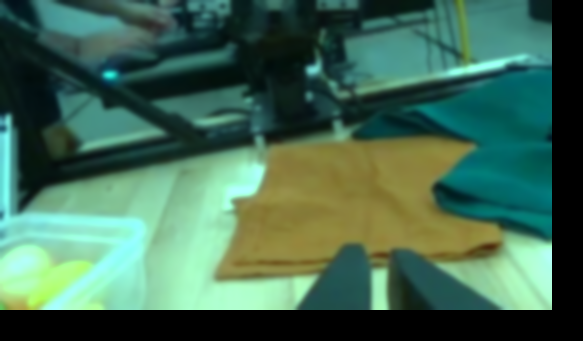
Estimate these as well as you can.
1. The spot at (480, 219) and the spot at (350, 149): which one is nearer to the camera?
the spot at (480, 219)
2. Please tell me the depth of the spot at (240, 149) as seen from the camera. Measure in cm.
75.2 centimeters
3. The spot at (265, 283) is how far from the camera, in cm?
43.4 centimeters
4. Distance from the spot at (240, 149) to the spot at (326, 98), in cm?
14.1 centimeters
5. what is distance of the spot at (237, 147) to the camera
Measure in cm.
76.2 centimeters
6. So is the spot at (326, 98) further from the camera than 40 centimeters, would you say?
yes
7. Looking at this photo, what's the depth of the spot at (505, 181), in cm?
47.6 centimeters
